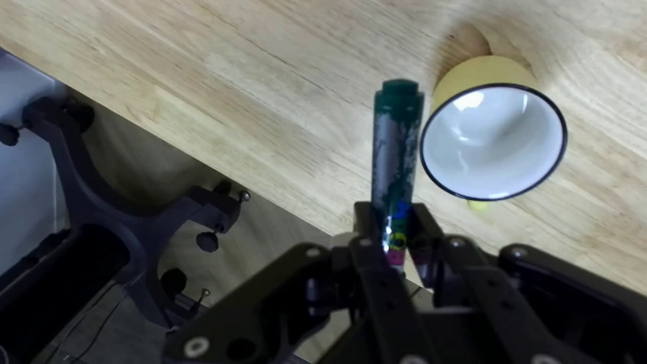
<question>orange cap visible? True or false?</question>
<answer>False.</answer>
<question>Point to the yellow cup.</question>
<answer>[485, 72]</answer>
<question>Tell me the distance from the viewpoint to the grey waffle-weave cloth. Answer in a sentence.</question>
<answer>I can't see the grey waffle-weave cloth here.</answer>
